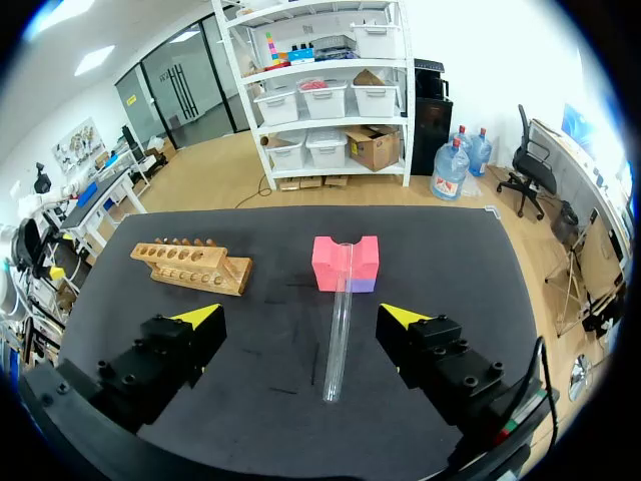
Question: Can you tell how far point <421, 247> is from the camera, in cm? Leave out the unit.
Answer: 32.6

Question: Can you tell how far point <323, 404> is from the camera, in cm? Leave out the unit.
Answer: 19.8

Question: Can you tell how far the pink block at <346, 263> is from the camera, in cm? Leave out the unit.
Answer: 25.1

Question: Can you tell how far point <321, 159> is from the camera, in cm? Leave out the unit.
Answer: 155.5

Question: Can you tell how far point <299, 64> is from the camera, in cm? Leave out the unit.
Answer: 103.2

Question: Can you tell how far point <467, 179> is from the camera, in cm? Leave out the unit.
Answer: 146.3

